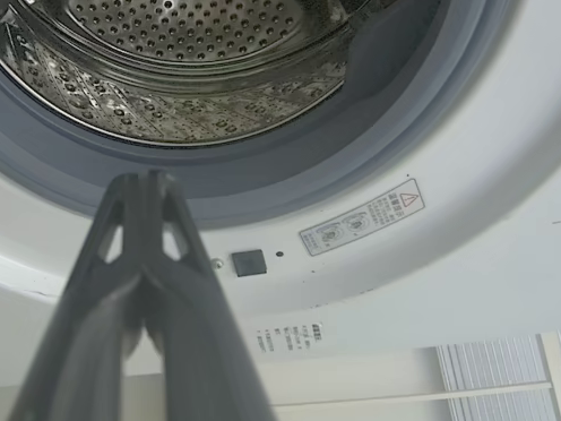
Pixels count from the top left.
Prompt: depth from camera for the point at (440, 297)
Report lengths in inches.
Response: 16.3

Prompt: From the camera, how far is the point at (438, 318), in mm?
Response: 431

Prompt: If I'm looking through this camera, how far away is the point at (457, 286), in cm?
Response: 41.0

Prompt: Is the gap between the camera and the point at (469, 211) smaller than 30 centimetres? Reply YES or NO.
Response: NO

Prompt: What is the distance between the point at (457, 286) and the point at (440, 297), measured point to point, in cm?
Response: 1.3

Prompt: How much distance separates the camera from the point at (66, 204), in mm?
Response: 361

